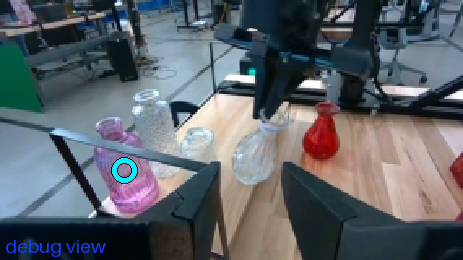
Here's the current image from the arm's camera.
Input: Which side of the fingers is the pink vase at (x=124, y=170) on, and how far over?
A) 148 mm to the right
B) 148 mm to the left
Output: B
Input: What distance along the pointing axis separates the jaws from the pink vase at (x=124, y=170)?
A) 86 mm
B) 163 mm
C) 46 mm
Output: B
